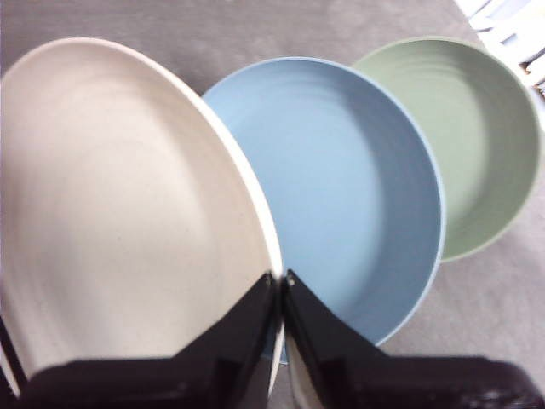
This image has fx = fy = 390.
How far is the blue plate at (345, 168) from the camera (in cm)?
23.3
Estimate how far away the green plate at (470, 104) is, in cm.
32.2
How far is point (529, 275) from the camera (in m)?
0.51
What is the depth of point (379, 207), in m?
0.24
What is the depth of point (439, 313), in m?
0.42
